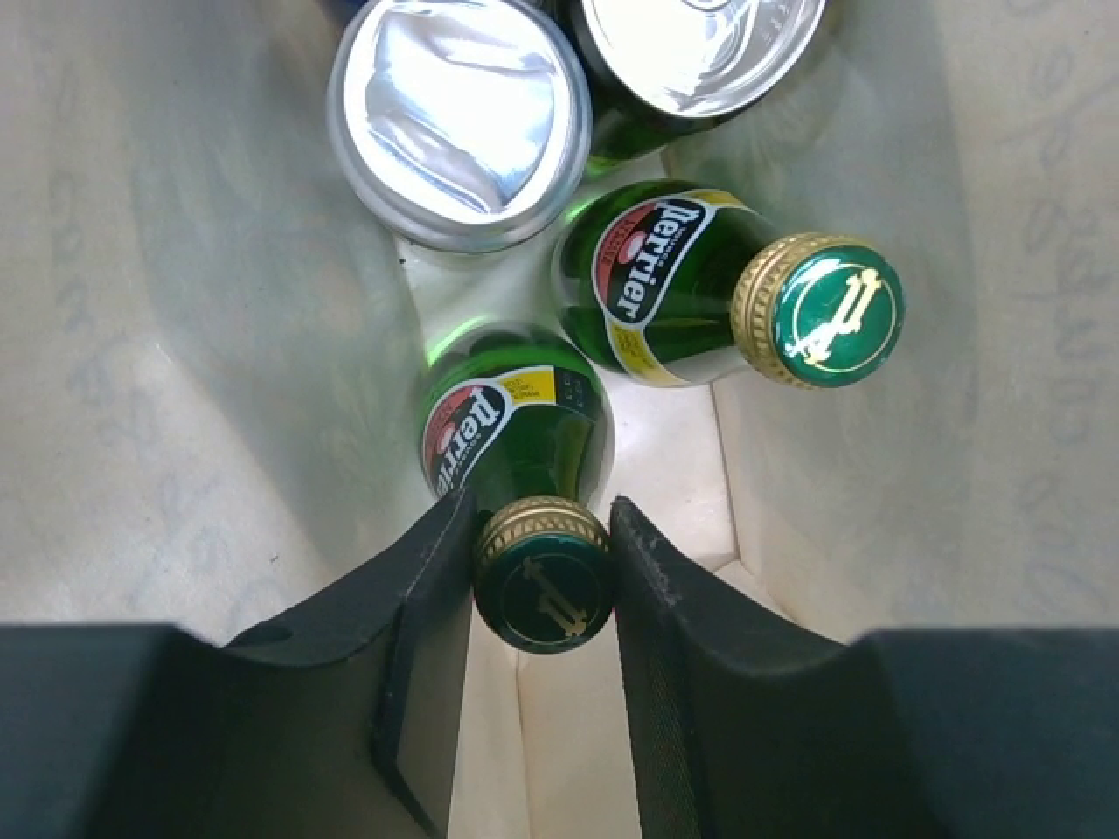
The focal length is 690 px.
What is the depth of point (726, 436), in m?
0.310
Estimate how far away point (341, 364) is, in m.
0.216
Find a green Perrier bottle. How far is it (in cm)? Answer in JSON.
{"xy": [677, 284], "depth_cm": 16.1}
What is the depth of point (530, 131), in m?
0.142
